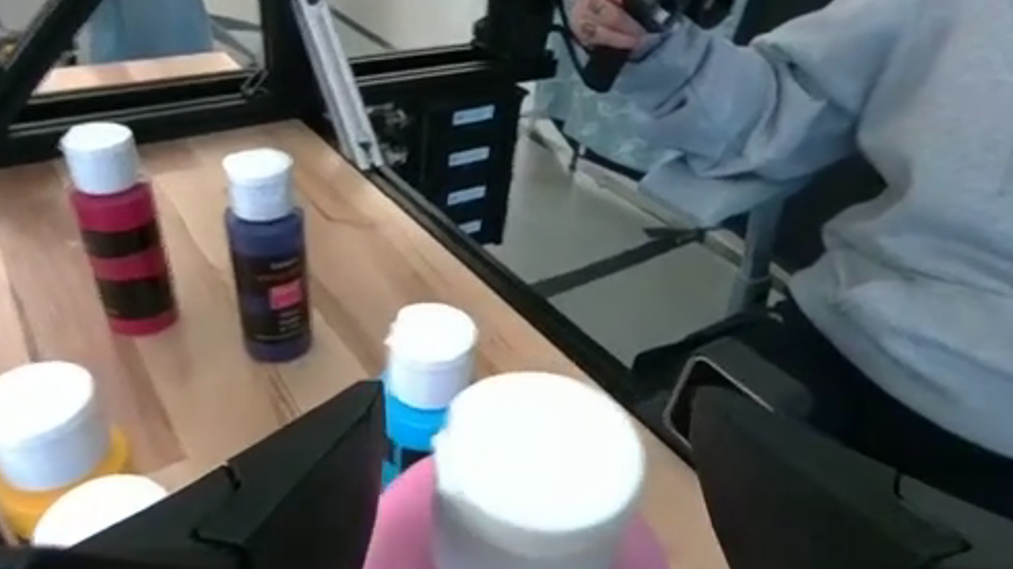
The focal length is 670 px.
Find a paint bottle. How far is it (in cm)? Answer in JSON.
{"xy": [112, 198], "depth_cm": 29.1}
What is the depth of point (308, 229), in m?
0.423
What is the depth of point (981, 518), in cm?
6.4
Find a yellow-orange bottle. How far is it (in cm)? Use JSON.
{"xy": [48, 436], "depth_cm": 16.2}
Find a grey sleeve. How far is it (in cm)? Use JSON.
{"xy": [754, 108], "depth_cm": 59.8}
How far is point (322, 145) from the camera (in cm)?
52.2
